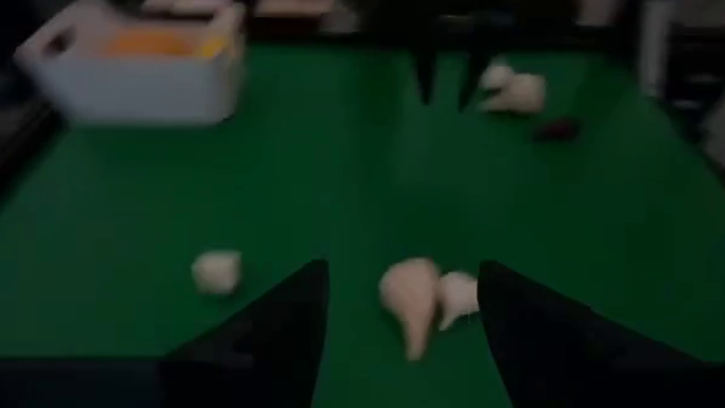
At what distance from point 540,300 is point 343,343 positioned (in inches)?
9.12

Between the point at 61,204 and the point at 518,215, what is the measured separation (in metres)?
0.43

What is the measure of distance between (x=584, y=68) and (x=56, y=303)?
0.69 metres

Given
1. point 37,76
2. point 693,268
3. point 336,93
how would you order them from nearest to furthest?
1. point 693,268
2. point 37,76
3. point 336,93

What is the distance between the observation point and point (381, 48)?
0.60 metres

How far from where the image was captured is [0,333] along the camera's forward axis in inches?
11.25

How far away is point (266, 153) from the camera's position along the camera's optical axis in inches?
16.82

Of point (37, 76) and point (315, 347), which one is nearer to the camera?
point (315, 347)

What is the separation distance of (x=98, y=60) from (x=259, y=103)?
0.17m

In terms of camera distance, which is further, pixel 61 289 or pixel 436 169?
pixel 436 169

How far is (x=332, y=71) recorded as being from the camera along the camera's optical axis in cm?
54.9

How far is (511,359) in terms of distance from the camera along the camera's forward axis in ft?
0.28

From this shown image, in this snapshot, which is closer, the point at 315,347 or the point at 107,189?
the point at 315,347

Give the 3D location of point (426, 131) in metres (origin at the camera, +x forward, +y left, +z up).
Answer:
(0.464, -0.075, 0.084)

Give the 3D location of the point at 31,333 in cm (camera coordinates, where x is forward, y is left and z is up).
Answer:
(28.6, 23.8, -9.3)

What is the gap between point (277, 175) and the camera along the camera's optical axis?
405 mm

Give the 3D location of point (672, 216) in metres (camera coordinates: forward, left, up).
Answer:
(0.384, -0.310, -0.012)

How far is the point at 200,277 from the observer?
0.993 ft

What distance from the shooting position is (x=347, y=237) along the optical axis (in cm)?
35.5

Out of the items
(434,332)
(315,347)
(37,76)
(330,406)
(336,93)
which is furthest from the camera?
(336,93)

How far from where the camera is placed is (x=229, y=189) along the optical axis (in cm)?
39.0

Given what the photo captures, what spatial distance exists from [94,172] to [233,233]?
0.17m

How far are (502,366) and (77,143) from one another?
19.19 inches
